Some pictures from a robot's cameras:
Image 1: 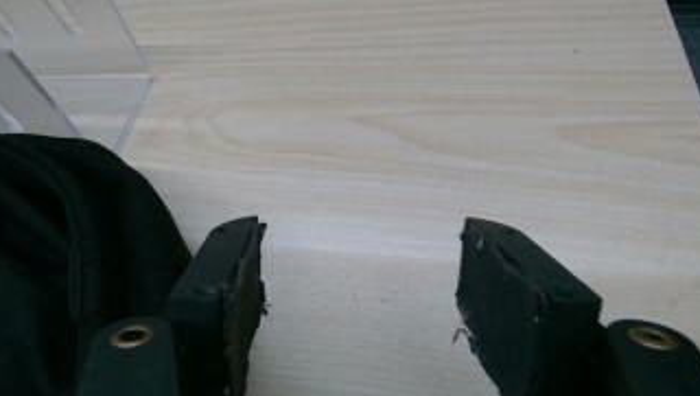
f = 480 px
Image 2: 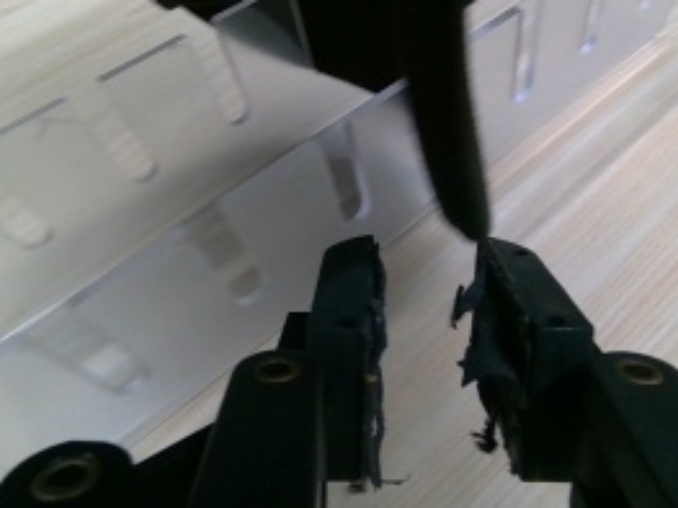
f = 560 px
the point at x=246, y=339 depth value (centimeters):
16.9
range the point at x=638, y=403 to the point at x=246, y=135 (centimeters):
17.3
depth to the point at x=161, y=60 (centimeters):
17.0
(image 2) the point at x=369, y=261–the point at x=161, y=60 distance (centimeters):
10.7
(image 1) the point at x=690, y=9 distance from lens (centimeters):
99.6
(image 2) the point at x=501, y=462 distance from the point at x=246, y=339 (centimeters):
8.4
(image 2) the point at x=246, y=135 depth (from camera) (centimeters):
20.9
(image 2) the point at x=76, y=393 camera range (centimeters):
11.6
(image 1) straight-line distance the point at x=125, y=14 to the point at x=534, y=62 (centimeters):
23.8
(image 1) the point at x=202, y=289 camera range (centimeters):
7.1
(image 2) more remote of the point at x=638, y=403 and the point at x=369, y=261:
point at x=369, y=261
